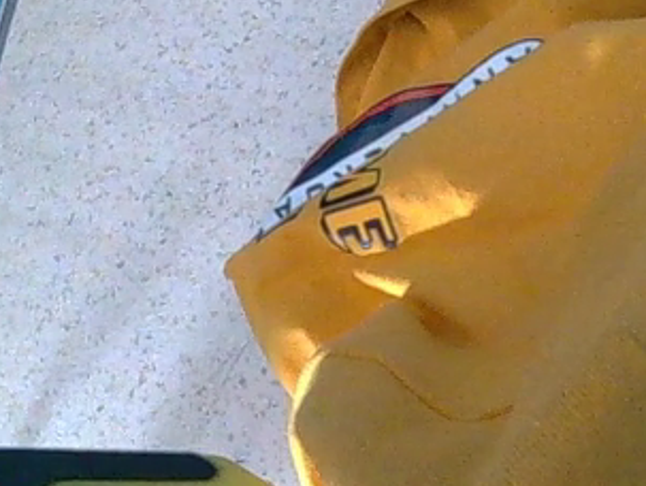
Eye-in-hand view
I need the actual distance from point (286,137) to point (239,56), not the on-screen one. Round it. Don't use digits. six centimetres
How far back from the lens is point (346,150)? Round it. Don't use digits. thirty-two centimetres
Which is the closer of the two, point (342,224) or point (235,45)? point (342,224)
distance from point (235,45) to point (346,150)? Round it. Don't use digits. sixteen centimetres
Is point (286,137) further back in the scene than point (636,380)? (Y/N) Y
